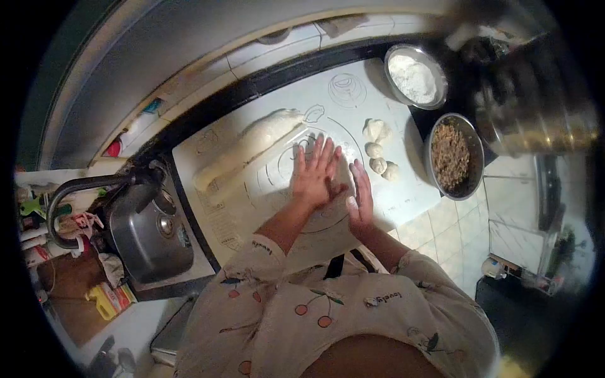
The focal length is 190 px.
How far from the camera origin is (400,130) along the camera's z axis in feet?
1.482

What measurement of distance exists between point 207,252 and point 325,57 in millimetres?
598

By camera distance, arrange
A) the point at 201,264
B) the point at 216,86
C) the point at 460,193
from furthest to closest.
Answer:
1. the point at 201,264
2. the point at 460,193
3. the point at 216,86

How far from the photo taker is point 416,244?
1301mm

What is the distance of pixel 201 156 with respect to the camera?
1.446 feet

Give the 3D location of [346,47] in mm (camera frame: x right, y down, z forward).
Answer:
(88, -329, 375)

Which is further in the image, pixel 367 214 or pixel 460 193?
pixel 460 193

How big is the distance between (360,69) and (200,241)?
0.643 meters

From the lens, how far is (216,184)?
0.448 m

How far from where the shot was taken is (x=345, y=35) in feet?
1.093

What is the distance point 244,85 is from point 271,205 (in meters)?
0.296

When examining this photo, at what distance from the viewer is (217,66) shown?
1.027 ft

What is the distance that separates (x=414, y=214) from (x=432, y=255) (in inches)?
46.99

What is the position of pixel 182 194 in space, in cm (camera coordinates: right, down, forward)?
(-35.9, 2.8, 45.6)

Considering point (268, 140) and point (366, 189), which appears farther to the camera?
point (268, 140)

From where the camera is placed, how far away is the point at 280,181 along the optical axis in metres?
0.455

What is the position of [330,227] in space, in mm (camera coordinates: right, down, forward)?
(49, 109, 472)

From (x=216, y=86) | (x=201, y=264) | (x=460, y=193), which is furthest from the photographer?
(x=201, y=264)

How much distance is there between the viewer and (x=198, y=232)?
46.2 centimetres

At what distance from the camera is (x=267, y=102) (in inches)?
17.46

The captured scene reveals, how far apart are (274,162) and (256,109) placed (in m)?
0.141

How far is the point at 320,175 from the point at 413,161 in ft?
0.845
